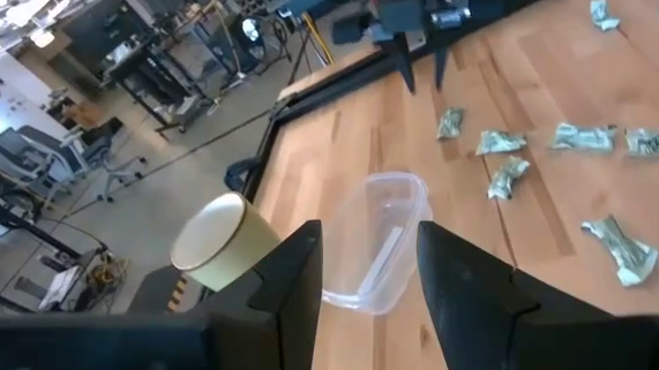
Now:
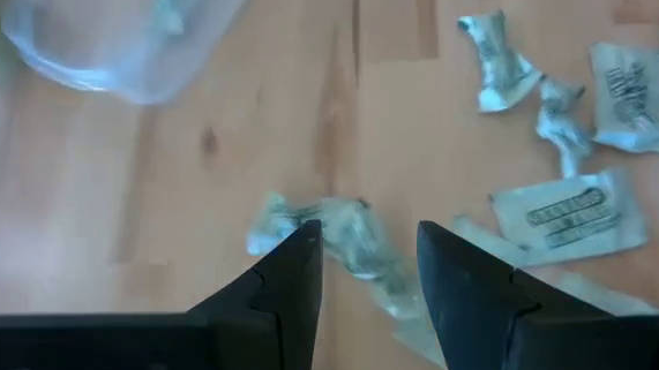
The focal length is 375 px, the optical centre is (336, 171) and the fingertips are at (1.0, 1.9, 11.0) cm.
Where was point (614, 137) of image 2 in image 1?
out of view
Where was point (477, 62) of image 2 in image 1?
[606, 251]
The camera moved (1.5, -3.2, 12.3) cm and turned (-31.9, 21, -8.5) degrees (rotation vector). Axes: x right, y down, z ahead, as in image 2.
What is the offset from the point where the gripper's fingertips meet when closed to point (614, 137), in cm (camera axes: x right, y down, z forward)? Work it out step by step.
Same point in image 1: out of view, so can't triangulate
Depth ≈ 16.6 cm
Right of the camera ≈ 12.5 cm
Down from the camera ≈ -1.5 cm
Offset = (right, down, depth) - fingertips = (12.5, -1.5, 16.6) - (1.0, 1.9, 11.0) = (11.5, -3.4, 5.6) cm
Between the fingers? no
